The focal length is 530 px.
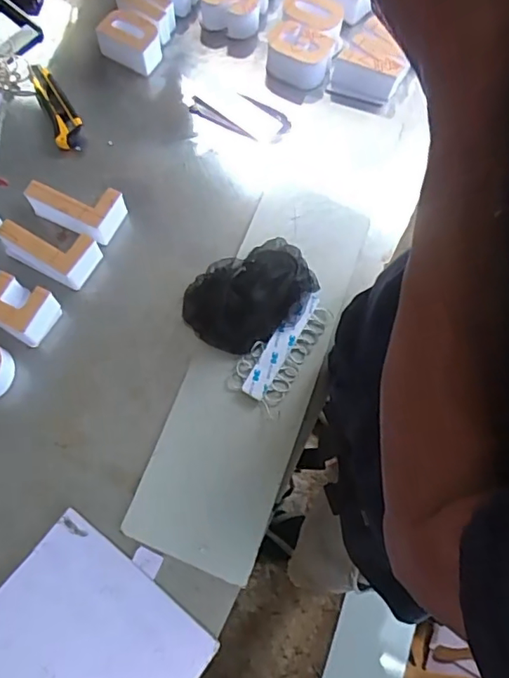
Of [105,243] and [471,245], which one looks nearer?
[471,245]

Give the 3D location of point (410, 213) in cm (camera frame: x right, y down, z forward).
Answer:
(19.6, -16.1, 69.3)

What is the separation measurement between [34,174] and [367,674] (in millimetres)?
1177

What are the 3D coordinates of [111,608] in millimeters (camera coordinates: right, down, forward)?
(-143, 269, 526)

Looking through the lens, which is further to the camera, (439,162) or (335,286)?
(335,286)

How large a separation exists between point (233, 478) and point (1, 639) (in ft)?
0.90

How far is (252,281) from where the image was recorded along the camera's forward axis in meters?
0.58

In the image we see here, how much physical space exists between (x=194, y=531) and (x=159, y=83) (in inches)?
23.85

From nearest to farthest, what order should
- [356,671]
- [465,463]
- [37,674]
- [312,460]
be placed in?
[465,463] → [37,674] → [312,460] → [356,671]

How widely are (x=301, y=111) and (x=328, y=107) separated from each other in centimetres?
3.9

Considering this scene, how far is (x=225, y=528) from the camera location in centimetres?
55.9

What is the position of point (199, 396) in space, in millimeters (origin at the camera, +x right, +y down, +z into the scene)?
(-62, 65, 596)

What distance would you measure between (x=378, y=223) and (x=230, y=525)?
1.333 ft

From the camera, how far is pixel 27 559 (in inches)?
20.86

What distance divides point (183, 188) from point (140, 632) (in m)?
0.53

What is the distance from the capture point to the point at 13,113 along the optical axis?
71.6cm

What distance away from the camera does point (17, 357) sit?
0.61 m

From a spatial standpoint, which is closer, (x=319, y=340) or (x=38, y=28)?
(x=319, y=340)

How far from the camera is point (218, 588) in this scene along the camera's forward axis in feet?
1.77

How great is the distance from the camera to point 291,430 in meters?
0.59

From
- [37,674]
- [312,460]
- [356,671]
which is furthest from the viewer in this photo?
[356,671]

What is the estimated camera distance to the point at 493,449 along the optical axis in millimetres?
264

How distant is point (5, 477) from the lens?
0.56m
